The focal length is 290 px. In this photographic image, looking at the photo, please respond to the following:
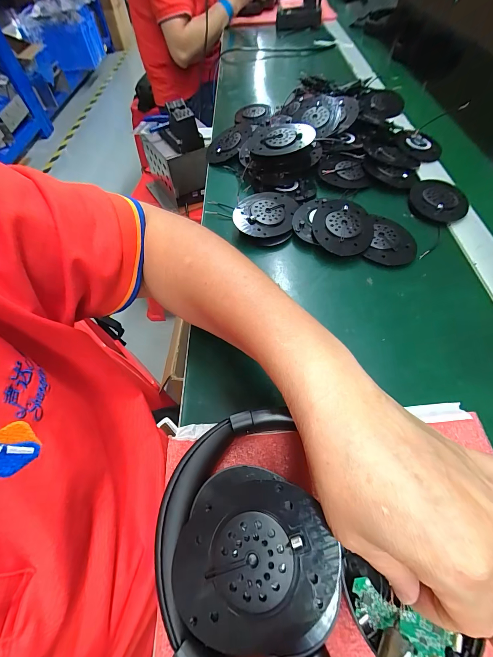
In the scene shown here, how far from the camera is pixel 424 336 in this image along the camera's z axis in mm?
268

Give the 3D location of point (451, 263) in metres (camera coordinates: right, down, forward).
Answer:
(0.223, -0.071, 0.313)

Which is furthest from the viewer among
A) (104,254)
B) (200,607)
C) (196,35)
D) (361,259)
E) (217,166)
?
(196,35)

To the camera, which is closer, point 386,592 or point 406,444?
point 406,444

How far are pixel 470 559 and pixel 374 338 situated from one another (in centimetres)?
18.7

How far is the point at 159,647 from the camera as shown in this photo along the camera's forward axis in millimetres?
161

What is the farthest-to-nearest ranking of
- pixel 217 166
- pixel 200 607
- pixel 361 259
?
1. pixel 217 166
2. pixel 361 259
3. pixel 200 607

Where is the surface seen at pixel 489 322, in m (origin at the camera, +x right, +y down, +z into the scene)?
(0.231, -0.005, 0.272)

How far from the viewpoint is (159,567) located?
15.8cm

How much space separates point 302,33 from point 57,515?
1154 mm

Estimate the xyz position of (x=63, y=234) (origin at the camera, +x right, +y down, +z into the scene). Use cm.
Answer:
(-11.0, -5.7, 17.3)

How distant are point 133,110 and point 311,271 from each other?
145.4 cm

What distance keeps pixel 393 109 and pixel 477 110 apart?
572 mm

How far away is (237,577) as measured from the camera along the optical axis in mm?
146

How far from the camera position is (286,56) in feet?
2.438

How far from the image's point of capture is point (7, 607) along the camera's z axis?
0.152m

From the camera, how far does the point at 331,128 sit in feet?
1.325

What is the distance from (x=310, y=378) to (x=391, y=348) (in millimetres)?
161

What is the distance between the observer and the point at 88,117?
6.834 feet

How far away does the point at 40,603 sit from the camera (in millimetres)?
166

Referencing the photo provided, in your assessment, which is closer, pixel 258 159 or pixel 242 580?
pixel 242 580

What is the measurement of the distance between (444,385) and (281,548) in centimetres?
19.4

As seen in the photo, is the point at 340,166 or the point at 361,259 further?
the point at 340,166
